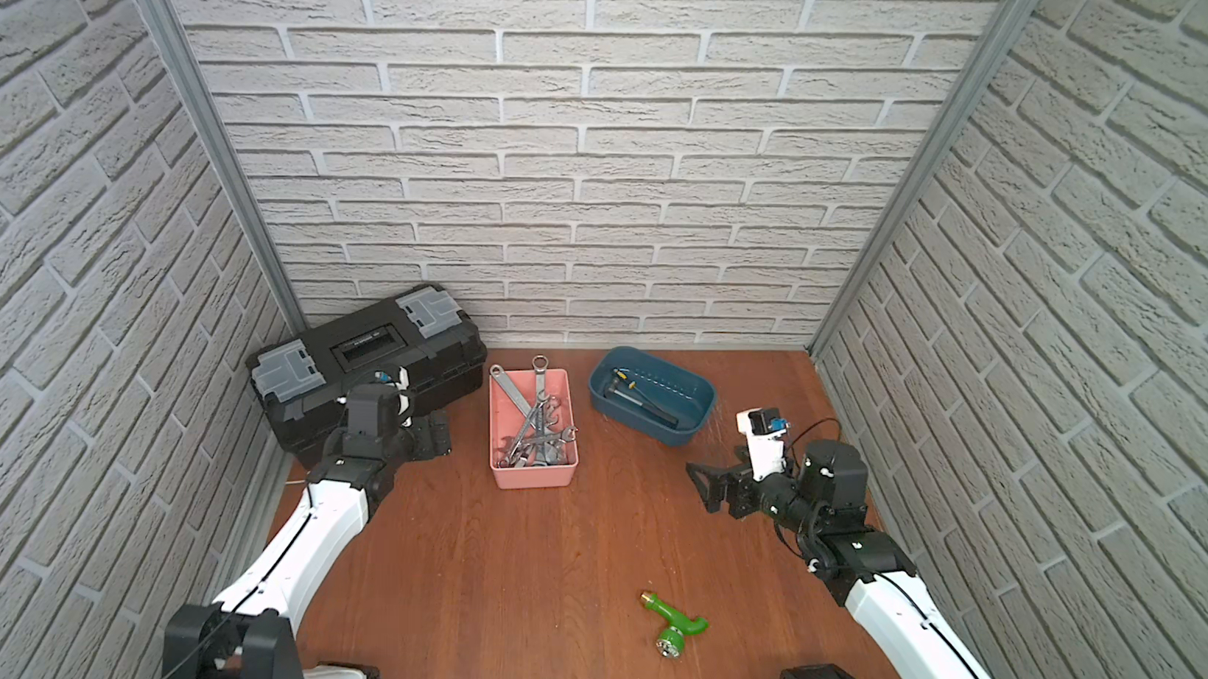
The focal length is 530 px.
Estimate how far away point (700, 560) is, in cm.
91.3
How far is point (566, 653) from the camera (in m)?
0.819
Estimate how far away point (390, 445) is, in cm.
70.6
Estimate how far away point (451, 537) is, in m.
0.940
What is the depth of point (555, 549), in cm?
92.8
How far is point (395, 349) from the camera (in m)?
0.980
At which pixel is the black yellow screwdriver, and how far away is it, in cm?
(619, 371), 115.7 cm
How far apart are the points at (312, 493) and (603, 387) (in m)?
0.705
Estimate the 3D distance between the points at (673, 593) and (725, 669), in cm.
12.9
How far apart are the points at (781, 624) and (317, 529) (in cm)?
72.4
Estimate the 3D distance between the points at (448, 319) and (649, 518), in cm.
52.8
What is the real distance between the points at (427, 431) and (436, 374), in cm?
26.0
